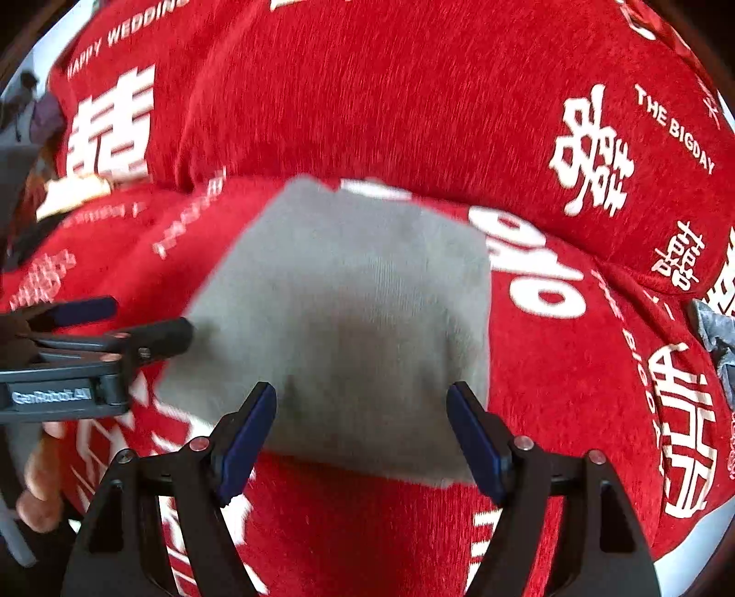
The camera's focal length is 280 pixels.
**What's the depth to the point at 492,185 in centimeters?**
32.7

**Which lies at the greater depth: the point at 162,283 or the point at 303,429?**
point at 162,283

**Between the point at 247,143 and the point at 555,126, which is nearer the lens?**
point at 555,126

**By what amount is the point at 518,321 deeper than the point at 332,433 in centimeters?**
9.3

